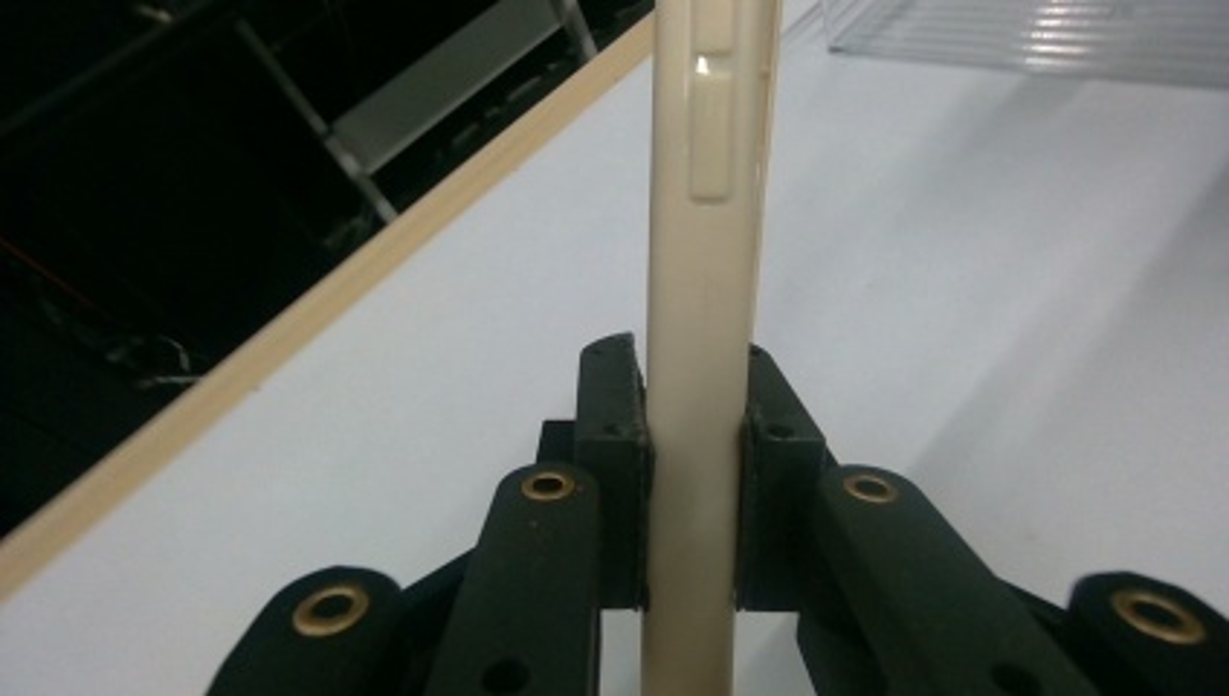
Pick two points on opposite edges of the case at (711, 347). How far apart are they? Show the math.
Physical size ≈ 1.3 cm
Edge pixels: (647, 344), (748, 349)
Apparent size = sqrt((748 - 647)^2 + (349 - 344)^2) = 101 px
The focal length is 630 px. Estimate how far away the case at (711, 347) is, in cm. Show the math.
Distance = focal length * physical size / apparent size = 630 * 1.3 / 101 = 8.1 cm
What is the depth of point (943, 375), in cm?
20.9
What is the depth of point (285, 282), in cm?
139.6
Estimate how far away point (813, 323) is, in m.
0.243
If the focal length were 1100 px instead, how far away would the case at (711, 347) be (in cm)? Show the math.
Distance = focal length * physical size / apparent size = 1100 * 1.3 / 101 = 14.2 cm
